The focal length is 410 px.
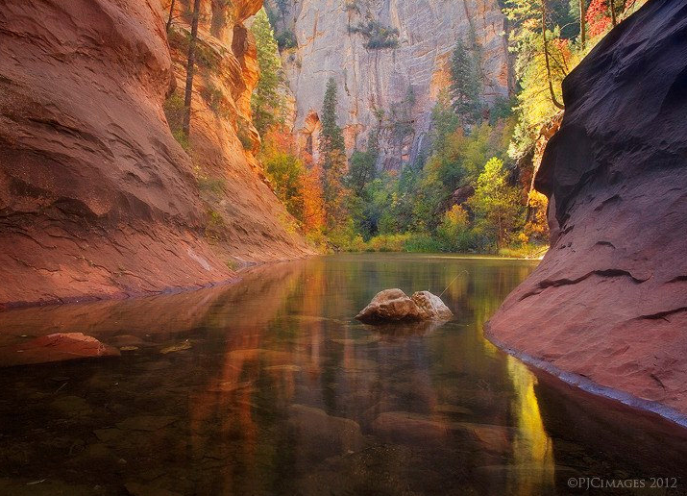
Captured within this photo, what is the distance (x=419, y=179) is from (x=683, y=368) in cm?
5522

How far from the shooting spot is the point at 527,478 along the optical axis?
197 centimetres

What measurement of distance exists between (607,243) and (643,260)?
753mm

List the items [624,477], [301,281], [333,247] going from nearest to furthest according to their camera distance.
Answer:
[624,477] → [301,281] → [333,247]

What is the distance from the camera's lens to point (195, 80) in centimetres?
1946

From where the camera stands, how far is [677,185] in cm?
384

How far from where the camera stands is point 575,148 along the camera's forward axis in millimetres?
6282

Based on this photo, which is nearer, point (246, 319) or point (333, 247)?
point (246, 319)

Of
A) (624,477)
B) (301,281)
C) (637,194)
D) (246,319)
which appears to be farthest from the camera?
(301,281)

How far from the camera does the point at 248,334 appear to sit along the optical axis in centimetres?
508

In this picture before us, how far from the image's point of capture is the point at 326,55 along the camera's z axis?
245ft

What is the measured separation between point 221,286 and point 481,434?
8009mm

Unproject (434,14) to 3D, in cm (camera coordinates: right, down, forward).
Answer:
(1624, -4150, 7358)

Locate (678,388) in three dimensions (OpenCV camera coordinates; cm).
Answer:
(216, 91, 266)

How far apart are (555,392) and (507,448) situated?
116 centimetres

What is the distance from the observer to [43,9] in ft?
26.6

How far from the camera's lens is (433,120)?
64.8m

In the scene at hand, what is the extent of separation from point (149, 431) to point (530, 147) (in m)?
29.6

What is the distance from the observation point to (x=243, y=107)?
27350mm

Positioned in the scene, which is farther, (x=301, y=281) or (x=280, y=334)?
(x=301, y=281)

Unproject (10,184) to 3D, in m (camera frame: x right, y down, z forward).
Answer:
(-4.88, -0.94, 6.04)

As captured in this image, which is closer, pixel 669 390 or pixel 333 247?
pixel 669 390

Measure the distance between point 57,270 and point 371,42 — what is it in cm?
7951
